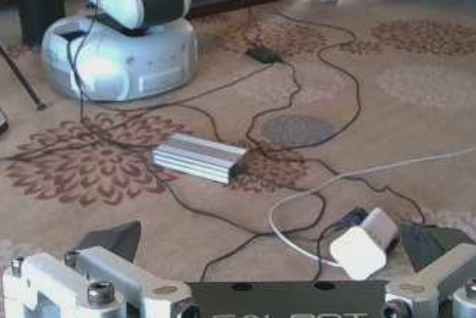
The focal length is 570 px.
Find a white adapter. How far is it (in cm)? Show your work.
Pixel: (358, 249)
Endpoints: (354, 228), (383, 265)
Size in the image = √((383 - 354)² + (265 - 228)²) = 47 px
Actual size ≈ 9.8 cm
Distance = focal length × actual size / size in the image = 570 × 9.8 / 47 = 118.9 cm
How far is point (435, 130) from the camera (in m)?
1.898
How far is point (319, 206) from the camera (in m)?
1.489
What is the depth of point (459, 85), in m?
2.259
